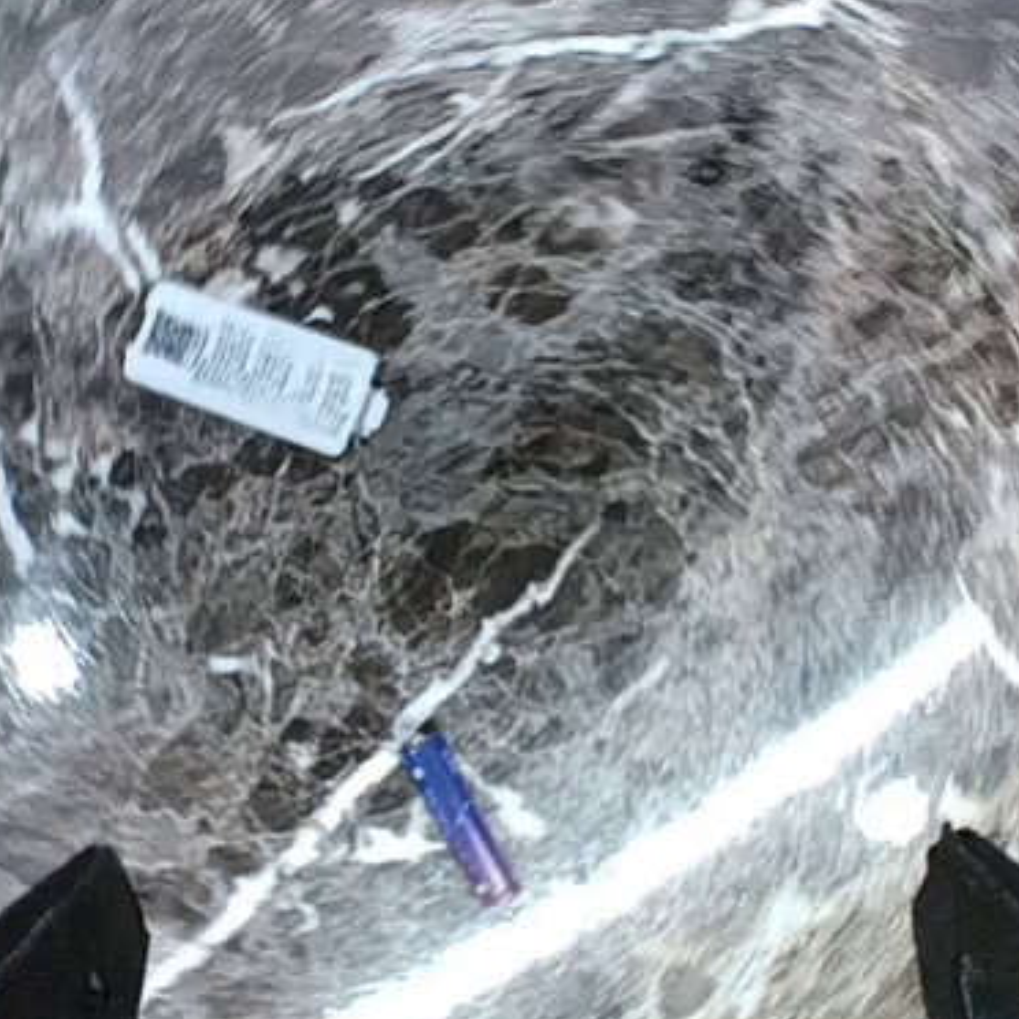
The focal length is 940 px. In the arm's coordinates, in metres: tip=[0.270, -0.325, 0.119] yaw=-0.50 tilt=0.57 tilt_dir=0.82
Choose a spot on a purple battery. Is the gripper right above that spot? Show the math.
Purple battery: at (428, 757)
Going straight down, the gripper lands at: (453, 714)
Offset right in the picture ≈ -0.006 m
Offset up in the picture ≈ -0.009 m
Picture right, in the arm's axes = (cos(yaw), sin(yaw)) = (cos(-0.50), sin(-0.50)) = (0.878, -0.479)
Picture up, in the arm's axes = (-sin(yaw), cos(yaw)) = (0.479, 0.878)
Move = offset right · picture right + offset up · picture up = -0.006 · (0.878, -0.479) + (-0.009) · (0.479, 0.878) = (-0.010, -0.005) m
New position = tip + move = (0.270, -0.325) + (-0.010, -0.005) = (0.260, -0.330) m
Distance to move = √((-0.010)² + (-0.005)²) = 0.011 m
Lined up (within 0.02 m)? 0.011 < 0.02, so yes
